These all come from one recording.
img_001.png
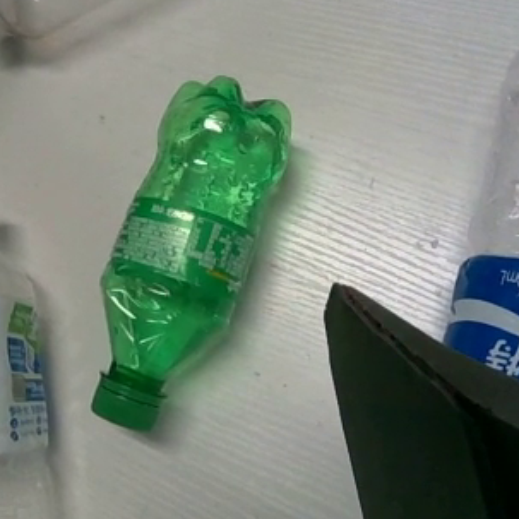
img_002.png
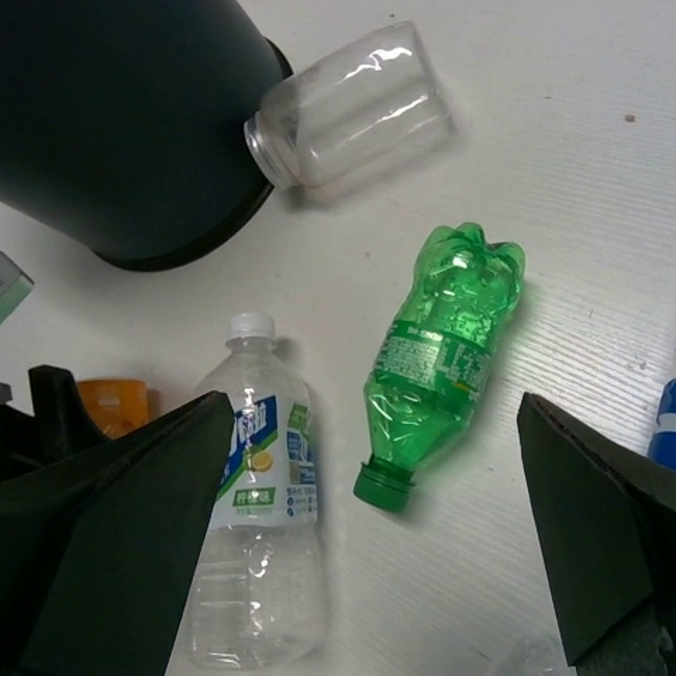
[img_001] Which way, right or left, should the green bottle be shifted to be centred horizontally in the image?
Right.
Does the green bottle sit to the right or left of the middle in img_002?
Right.
